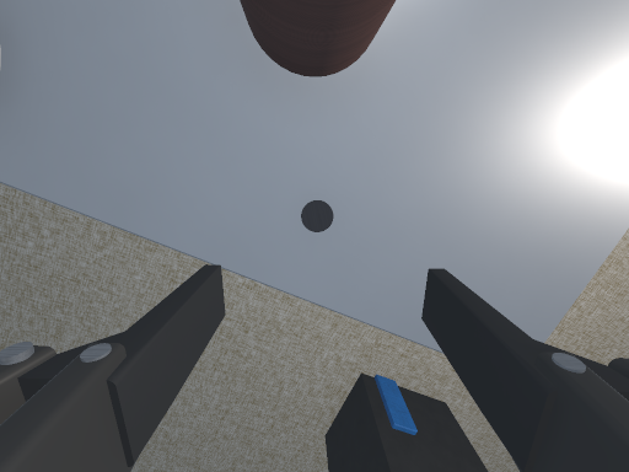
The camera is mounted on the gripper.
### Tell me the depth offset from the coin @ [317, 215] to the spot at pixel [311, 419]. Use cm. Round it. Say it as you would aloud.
one hundred twenty-two centimetres

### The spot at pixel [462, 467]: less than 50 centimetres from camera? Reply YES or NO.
NO

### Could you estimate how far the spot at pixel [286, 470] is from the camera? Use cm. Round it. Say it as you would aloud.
one hundred fifty centimetres

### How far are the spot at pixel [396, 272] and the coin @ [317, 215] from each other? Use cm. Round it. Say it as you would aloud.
eight centimetres

